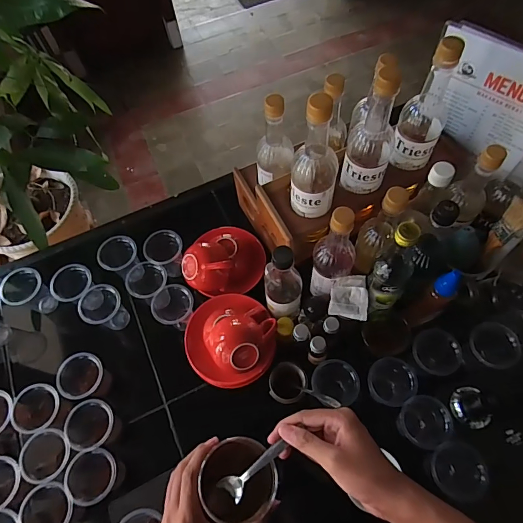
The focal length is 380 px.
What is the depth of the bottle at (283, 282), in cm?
62.2
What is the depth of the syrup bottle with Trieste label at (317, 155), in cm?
52.6
